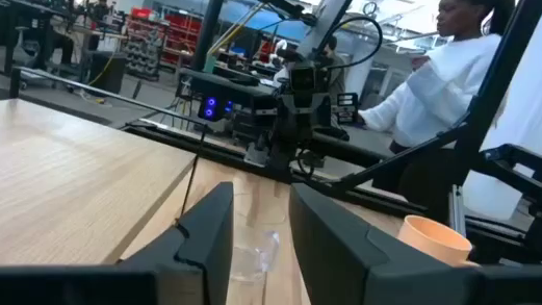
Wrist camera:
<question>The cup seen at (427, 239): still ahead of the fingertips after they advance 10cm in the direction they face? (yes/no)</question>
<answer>yes</answer>
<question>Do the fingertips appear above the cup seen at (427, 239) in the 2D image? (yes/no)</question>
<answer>yes</answer>
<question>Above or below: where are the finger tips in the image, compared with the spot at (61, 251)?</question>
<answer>above</answer>
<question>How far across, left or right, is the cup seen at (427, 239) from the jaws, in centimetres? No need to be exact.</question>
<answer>right 24cm</answer>
